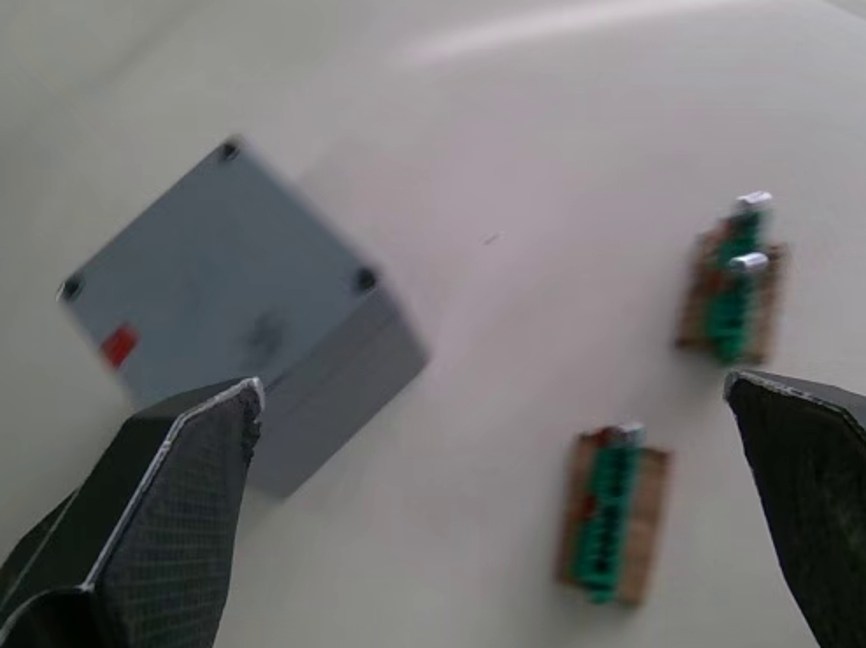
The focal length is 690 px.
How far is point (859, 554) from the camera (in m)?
0.071
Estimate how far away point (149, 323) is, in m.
0.191
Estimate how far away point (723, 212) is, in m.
0.219
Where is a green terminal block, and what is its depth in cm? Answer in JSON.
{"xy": [600, 549], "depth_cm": 18.5}
